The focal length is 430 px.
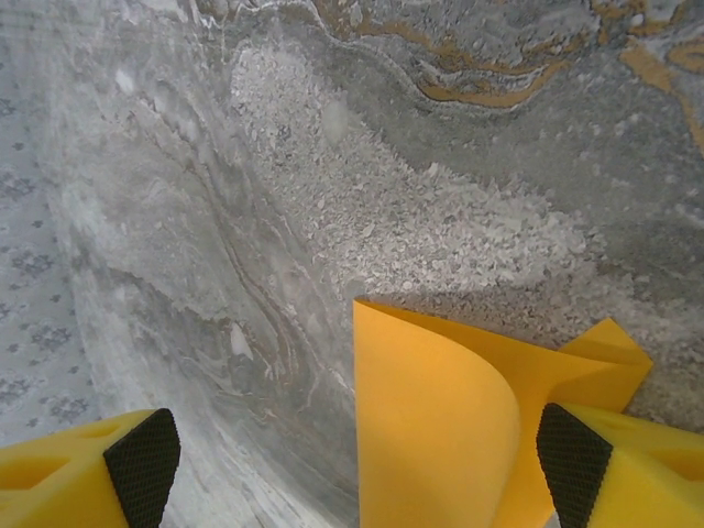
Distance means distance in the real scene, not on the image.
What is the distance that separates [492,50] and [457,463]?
0.103 m

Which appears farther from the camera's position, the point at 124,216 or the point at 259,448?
the point at 124,216

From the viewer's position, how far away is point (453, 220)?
0.106 metres

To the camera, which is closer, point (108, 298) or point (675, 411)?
point (675, 411)

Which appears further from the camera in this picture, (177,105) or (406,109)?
(177,105)

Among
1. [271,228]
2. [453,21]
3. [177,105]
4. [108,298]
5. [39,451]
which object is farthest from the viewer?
[108,298]

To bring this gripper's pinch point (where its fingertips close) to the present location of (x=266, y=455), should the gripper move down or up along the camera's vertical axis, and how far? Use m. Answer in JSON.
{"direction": "down", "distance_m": 0.062}

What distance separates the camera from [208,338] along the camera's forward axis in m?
0.244

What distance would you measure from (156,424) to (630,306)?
9.5 cm

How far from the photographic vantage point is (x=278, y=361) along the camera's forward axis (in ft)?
0.614

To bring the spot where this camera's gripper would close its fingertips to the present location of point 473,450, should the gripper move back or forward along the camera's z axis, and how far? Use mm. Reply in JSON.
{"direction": "forward", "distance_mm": 18}

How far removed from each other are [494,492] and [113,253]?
1.192 feet

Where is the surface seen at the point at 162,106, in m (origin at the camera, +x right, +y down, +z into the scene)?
(-0.101, -0.084, 0.226)

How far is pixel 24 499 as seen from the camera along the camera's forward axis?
0.059 meters

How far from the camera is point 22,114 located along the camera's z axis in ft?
2.062

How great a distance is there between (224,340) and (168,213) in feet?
0.275

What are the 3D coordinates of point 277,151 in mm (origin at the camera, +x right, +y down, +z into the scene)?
(-27, -41, 155)

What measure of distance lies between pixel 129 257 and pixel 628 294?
0.343m

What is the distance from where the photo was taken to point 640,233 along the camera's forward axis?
76 millimetres

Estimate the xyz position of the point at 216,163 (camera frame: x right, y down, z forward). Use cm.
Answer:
(-6.2, -4.6, 19.3)

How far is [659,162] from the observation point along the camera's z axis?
7.2 centimetres

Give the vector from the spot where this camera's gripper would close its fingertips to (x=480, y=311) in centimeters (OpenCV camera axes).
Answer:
(3.0, -2.4, 1.2)

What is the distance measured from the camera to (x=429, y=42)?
3.95 inches

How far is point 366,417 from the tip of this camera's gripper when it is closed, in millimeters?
54

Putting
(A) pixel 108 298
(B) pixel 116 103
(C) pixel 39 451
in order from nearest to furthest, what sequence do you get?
1. (C) pixel 39 451
2. (B) pixel 116 103
3. (A) pixel 108 298

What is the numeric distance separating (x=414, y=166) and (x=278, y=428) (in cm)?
14.5

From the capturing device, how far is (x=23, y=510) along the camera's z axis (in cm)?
5.6
